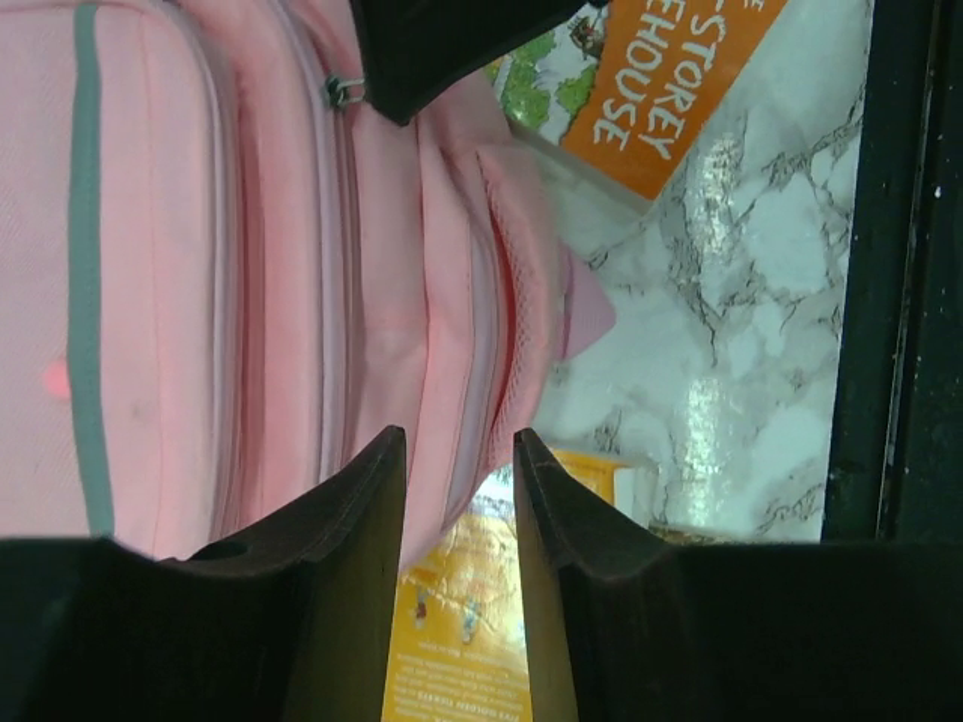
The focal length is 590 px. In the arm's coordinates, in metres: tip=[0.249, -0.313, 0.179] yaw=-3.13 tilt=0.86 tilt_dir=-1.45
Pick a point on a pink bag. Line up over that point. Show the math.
Pink bag: pixel (262, 274)
Going straight down, the gripper lands at: (493, 412)
Error right in the image ~ -0.075 m
Error up in the image ~ 0.050 m
Image right, in the arm's axes = (cos(yaw), sin(yaw)) = (cos(-3.13), sin(-3.13)) = (-1.000, -0.012)
Image up, in the arm's axes = (-sin(yaw), cos(yaw)) = (0.012, -1.000)
Move = error right * image right + error up * image up = -0.075 * (-1.000, -0.012) + 0.050 * (0.012, -1.000) = (0.076, -0.049) m
New position = tip + move = (0.249, -0.313) + (0.076, -0.049) = (0.325, -0.362) m
Distance to move = sqrt(0.076**2 + (-0.049)**2) = 0.090 m
Lined up already (within 0.02 m)? 0.090 >= 0.02, so no
